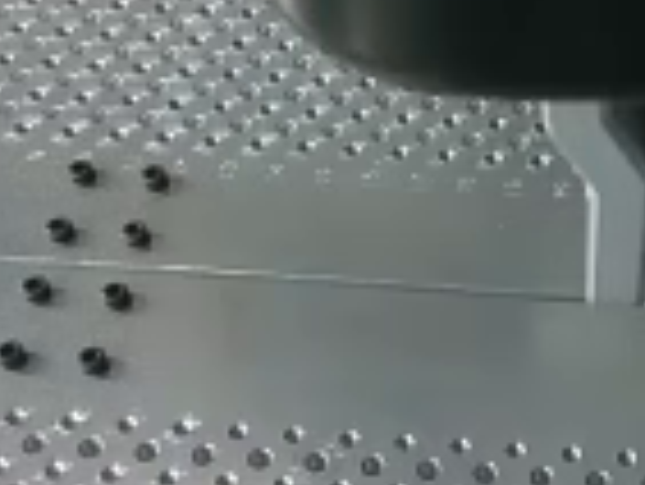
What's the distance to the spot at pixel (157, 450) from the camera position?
I'd estimate 51.1 cm.

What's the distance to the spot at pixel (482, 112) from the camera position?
I'd estimate 60.1 cm.

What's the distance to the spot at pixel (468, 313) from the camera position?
I'd estimate 53.4 cm.

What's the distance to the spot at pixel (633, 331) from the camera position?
I'd estimate 52.0 cm.

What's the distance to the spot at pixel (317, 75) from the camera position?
I'd estimate 62.5 cm.

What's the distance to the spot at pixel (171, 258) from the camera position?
I'd estimate 56.6 cm.

